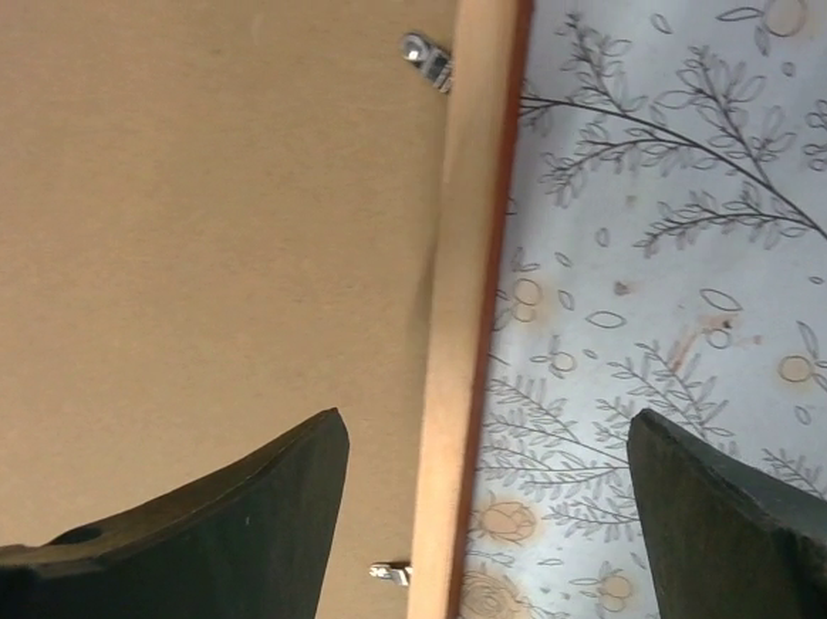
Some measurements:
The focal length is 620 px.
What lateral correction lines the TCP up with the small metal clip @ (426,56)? 16 mm left.
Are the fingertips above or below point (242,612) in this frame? Above.
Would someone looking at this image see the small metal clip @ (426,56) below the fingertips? No.
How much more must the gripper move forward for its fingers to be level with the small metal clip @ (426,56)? 84 mm.
